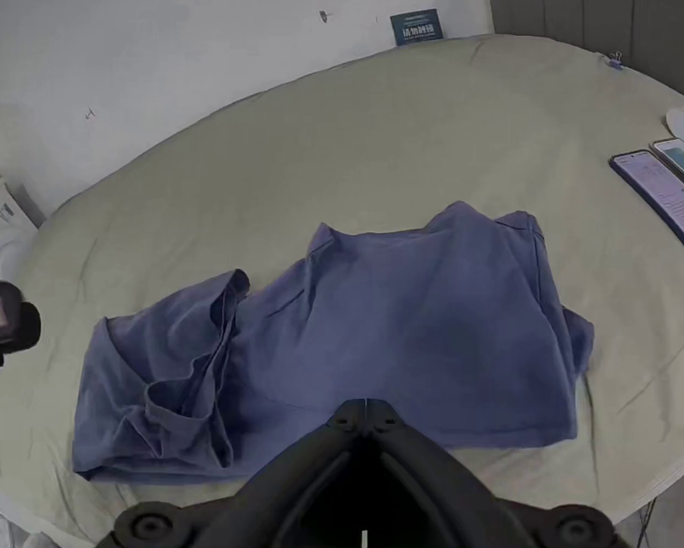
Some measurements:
> Which is nearest the camera out of the spot at pixel (444,440) and the spot at pixel (227,44)?
[A] the spot at pixel (444,440)
[B] the spot at pixel (227,44)
[A]
> Say the depth of the spot at pixel (521,329).
[A] 0.037 m
[B] 0.074 m
[C] 0.286 m
[D] 0.145 m
[D]
> What distance is there between the spot at pixel (445,371) and the spot at pixel (266,36)?
[A] 1.113 m
[B] 0.789 m
[A]
